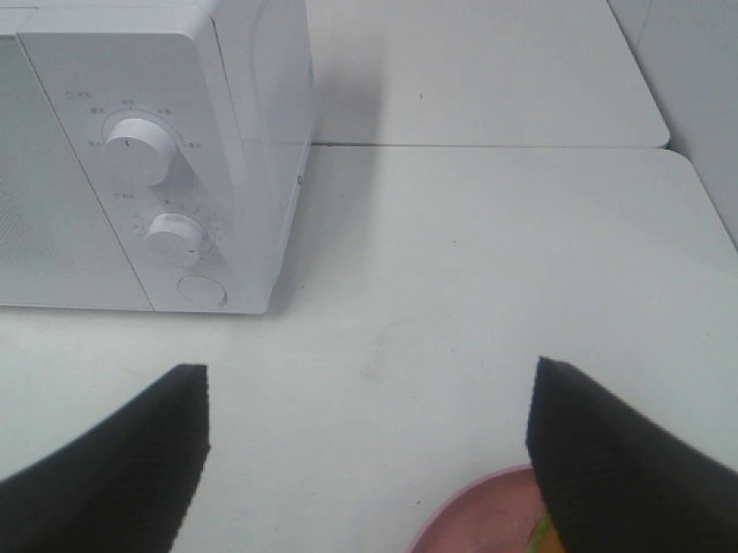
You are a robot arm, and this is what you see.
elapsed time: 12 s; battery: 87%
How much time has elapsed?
12 seconds

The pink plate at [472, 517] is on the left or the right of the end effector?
To grasp the pink plate at [472, 517], the jaws have to slide right.

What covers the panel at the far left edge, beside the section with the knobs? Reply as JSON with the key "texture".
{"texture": "tiny perforated dots"}

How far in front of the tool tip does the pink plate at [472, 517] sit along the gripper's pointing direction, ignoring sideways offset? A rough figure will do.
To be level with the pink plate at [472, 517], the gripper must still advance 17 cm.

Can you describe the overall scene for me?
A pale surface fills most of the view, with a white appliance that looks like a microwave standing at the upper left. Two dark gripper fingers reach in from the lower corners, and part of a pink, round-edged dish holding something green and orange shows at the bottom right.

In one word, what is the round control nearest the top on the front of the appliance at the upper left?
Knob

